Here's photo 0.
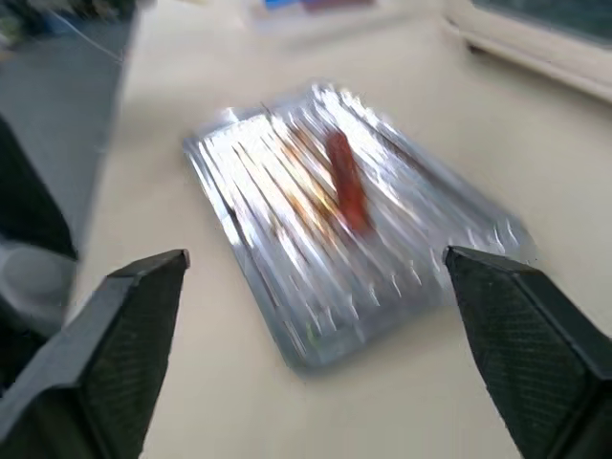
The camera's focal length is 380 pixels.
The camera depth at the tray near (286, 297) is 199 mm.
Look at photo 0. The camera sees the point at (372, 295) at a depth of 194 mm.
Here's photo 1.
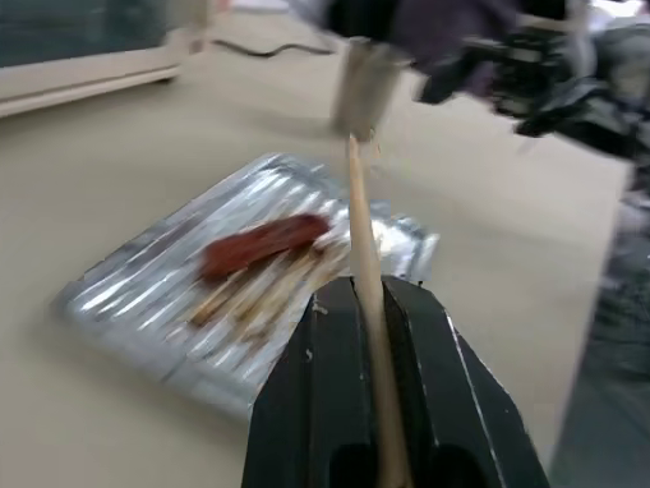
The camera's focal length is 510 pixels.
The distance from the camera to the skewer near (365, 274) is 96 mm.
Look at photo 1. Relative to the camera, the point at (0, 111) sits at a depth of 328 mm.
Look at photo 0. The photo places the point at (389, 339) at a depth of 175 mm.
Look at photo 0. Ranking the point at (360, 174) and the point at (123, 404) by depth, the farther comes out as the point at (360, 174).
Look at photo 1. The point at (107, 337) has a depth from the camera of 216 mm.
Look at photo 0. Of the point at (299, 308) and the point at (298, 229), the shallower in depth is the point at (299, 308).
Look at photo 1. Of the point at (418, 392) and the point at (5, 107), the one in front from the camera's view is the point at (418, 392).
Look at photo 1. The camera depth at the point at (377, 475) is 61 mm.
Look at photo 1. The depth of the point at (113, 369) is 204 mm.
